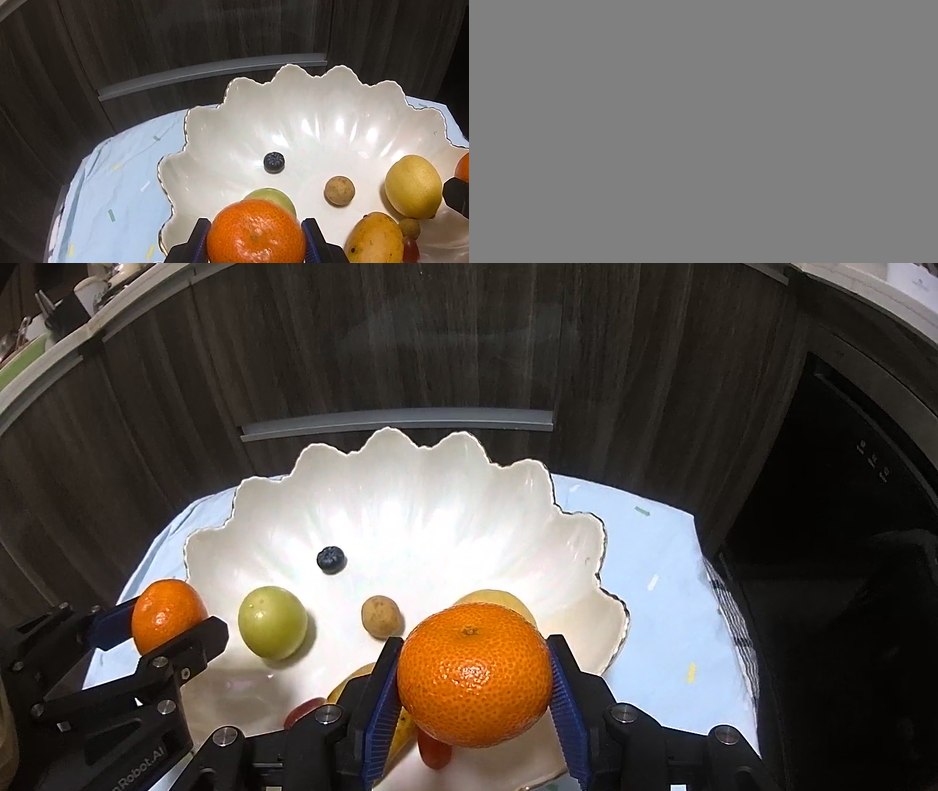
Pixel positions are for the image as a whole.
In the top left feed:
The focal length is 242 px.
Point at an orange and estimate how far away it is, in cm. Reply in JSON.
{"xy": [255, 246], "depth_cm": 9.0}
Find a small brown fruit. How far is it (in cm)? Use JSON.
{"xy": [339, 190], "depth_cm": 20.2}
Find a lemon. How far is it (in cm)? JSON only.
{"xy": [412, 186], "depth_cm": 17.3}
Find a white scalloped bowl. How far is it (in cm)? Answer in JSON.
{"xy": [337, 116], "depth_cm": 26.3}
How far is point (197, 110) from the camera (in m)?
0.213
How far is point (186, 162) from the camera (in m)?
0.195
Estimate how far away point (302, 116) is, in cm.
26.3
